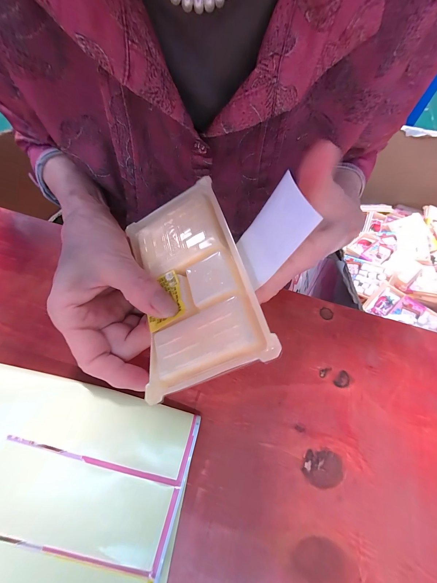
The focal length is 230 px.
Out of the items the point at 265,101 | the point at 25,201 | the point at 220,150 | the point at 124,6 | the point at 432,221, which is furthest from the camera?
the point at 25,201

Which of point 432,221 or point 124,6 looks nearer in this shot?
point 124,6

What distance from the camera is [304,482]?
0.488ft

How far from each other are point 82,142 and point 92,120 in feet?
0.067

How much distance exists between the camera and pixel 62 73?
168 mm

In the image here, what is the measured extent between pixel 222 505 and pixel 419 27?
1.040ft

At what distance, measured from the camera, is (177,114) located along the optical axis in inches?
6.39

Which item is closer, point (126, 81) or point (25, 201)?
point (126, 81)

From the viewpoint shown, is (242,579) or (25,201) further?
(25,201)

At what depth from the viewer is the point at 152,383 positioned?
13.2 cm

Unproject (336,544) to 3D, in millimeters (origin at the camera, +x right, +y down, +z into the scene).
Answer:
(68, 147, 135)

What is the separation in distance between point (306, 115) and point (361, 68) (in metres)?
0.045

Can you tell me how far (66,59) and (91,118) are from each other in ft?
0.119

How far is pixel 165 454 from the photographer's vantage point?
0.468 ft

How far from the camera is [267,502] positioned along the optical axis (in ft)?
0.471

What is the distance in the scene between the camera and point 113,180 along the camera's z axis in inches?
9.09

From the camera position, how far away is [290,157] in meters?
0.232

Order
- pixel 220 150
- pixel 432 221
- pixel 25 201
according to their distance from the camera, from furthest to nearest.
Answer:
pixel 25 201 → pixel 432 221 → pixel 220 150

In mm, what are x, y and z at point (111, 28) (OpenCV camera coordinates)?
(-59, -146, 128)

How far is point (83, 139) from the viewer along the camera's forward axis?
0.667 ft

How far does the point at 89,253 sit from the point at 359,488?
9.05 inches

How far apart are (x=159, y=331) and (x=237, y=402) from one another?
8.0 centimetres

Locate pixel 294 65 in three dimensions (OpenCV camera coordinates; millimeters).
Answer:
(49, -146, 150)
